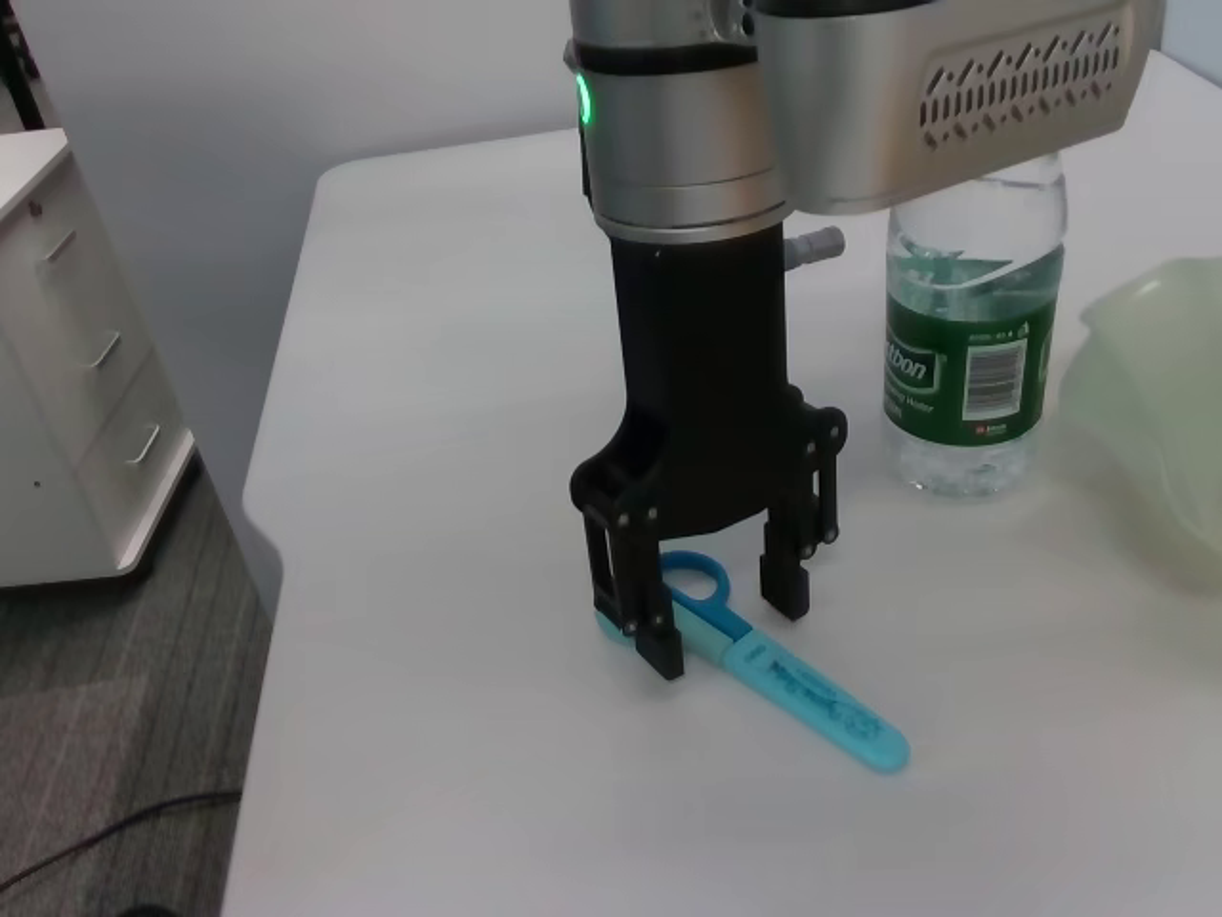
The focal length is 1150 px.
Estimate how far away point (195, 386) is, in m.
0.91
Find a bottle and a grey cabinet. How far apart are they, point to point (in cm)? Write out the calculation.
Bottle: pixel (972, 335), depth: about 40.6 cm
Grey cabinet: pixel (77, 383), depth: about 155.8 cm
Offset across the image: about 85.2 cm
Depth offset = 155.8 - 40.6 = 115.2 cm
Distance = sqrt(offset across the image^2 + depth offset^2) = sqrt(85.2^2 + 115.2^2) = 143.3 cm
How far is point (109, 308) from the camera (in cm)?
166.6
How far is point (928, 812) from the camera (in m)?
0.34
